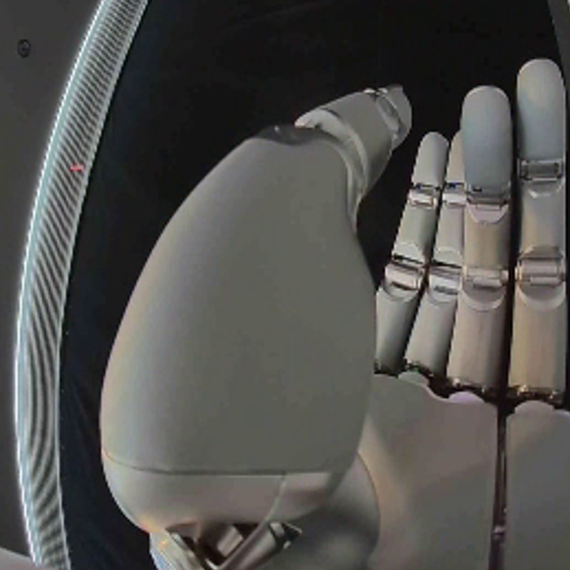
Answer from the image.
**Question:** Give the range difference of the spot at (93, 89) relative to the spot at (500, 9). Roughly is fine.
**Answer:** About 76 cm.

**Question:** Find the distance between the spot at (185, 20) and the camera. Roughly is fine.
**Answer:** Approximately 103 cm.

**Question:** What's the distance to the spot at (324, 23) from the camera position? Roughly is fine.
**Answer:** Approximately 71 cm.

